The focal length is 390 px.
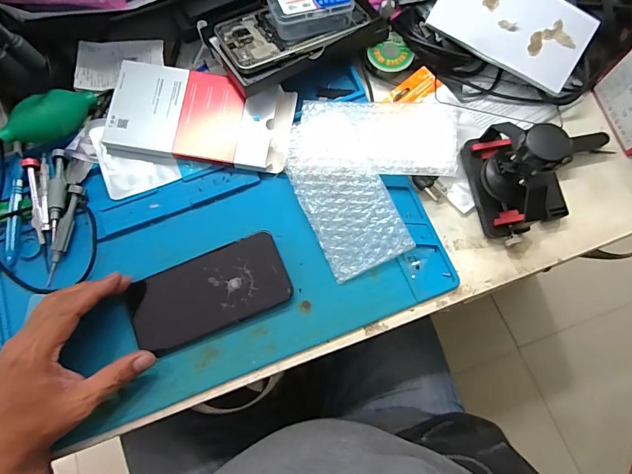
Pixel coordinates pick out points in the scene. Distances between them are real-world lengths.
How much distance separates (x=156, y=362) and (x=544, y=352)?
1.14 metres

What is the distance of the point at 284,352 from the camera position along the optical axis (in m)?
0.40

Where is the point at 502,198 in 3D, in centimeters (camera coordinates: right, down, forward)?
(18.7, -3.9, 39.8)

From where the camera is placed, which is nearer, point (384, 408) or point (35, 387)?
point (35, 387)

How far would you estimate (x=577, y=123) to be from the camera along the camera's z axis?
468 mm

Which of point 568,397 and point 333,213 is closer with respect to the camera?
point 333,213

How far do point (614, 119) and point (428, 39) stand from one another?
0.23 metres

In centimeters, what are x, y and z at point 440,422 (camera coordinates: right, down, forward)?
(16.4, 24.4, 52.5)

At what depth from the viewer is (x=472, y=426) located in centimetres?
52.7

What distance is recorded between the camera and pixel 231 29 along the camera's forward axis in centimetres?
42.7

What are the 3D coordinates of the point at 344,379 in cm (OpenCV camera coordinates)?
(4.3, 21.9, 60.7)

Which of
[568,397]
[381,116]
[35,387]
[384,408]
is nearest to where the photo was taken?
[35,387]

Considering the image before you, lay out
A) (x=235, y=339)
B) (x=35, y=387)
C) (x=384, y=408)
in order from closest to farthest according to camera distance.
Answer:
(x=35, y=387) < (x=235, y=339) < (x=384, y=408)

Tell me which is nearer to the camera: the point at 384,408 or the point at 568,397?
the point at 384,408

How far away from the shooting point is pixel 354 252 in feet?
1.33

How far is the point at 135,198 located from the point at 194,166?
7.5 centimetres

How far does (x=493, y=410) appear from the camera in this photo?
3.443ft

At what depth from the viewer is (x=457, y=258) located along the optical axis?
421mm

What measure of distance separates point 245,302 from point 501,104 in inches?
14.61

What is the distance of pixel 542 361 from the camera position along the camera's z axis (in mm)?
1151

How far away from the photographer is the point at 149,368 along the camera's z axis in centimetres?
39.0

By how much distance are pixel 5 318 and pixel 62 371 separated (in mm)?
130

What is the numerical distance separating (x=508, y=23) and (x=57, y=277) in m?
0.56
